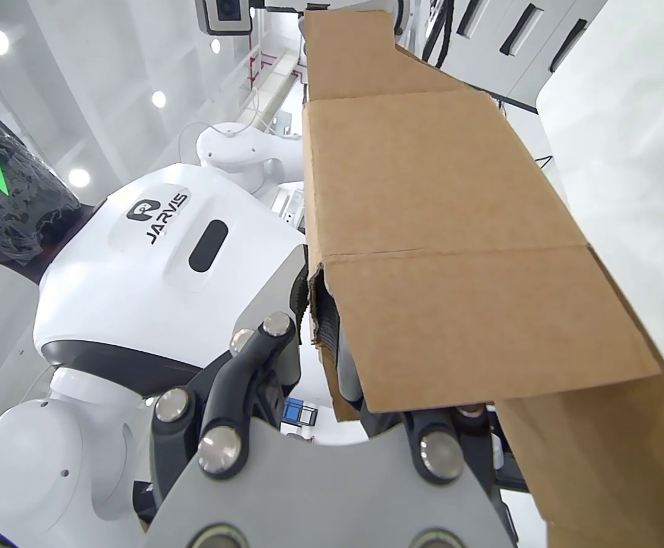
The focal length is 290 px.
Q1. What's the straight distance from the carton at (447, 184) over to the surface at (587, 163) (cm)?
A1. 46.2

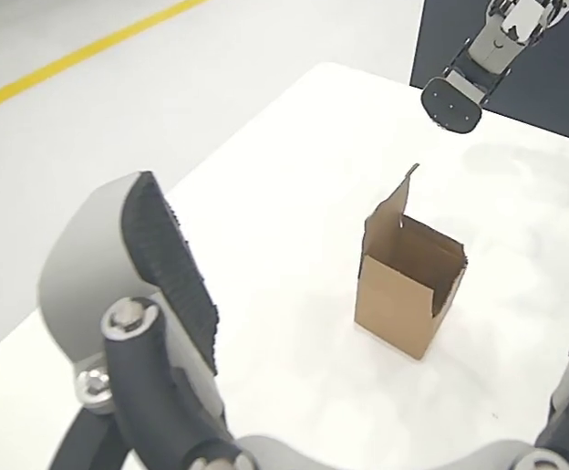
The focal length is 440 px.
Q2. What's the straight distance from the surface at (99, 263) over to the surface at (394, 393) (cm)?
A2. 38.7

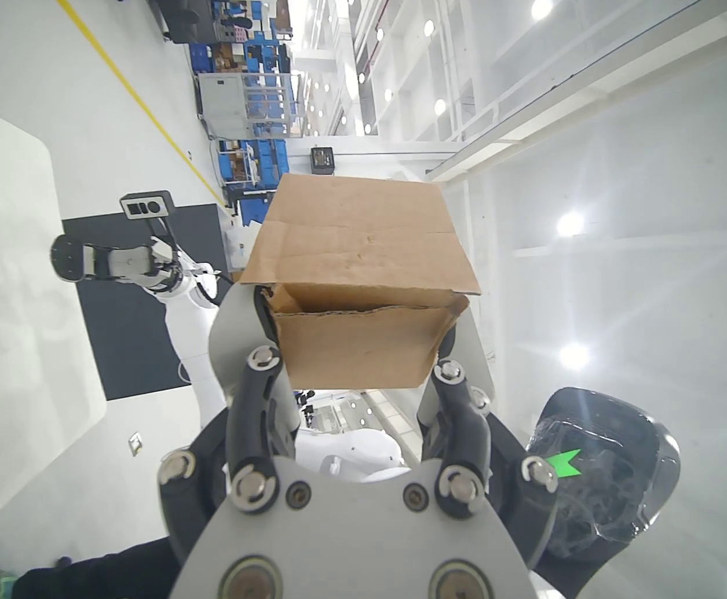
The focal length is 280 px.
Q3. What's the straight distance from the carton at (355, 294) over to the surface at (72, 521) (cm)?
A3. 192.0

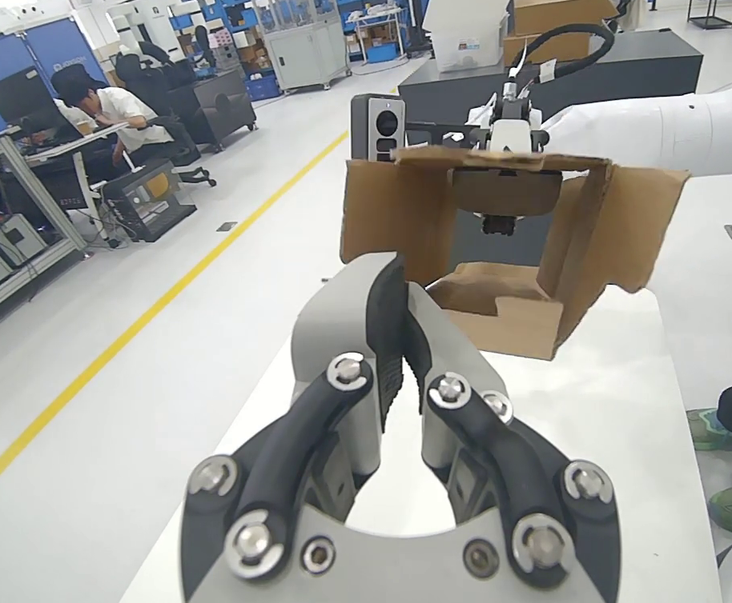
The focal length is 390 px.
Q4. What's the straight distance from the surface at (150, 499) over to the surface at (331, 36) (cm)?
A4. 587.7

